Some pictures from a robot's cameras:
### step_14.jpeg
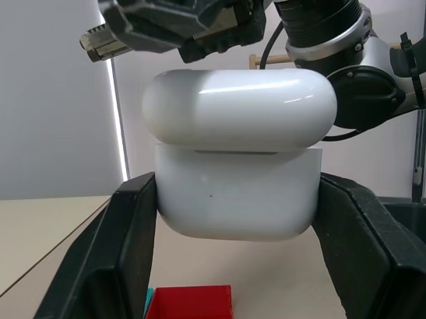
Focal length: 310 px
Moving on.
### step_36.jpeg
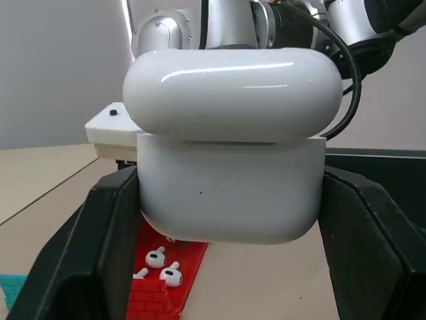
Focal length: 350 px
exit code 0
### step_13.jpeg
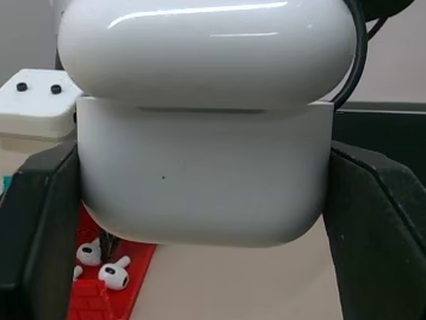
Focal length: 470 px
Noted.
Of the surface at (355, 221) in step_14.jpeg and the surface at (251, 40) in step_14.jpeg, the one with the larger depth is the surface at (251, 40) in step_14.jpeg.
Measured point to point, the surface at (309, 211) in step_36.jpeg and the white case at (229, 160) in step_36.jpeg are 2.5cm apart.
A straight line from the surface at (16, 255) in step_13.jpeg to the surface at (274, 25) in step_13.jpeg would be 5.1cm long.
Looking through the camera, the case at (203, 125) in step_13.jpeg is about 8.8cm away.
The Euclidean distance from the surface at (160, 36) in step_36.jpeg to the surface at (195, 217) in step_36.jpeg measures 21.9cm.
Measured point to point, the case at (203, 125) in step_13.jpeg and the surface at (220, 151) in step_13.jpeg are 0.6cm apart.
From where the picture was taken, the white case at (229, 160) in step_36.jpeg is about 8.9cm away.
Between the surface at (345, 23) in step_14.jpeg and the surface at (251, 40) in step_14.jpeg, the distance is 15.8cm.
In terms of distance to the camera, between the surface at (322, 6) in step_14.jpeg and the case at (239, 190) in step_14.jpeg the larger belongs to the surface at (322, 6) in step_14.jpeg.
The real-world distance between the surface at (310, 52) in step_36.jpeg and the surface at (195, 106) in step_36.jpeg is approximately 2.9cm.
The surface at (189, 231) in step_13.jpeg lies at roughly 9.3cm from the camera.
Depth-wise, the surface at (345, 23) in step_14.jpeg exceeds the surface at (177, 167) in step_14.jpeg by 13.9cm.
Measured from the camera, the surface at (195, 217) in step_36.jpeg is 9.2cm away.
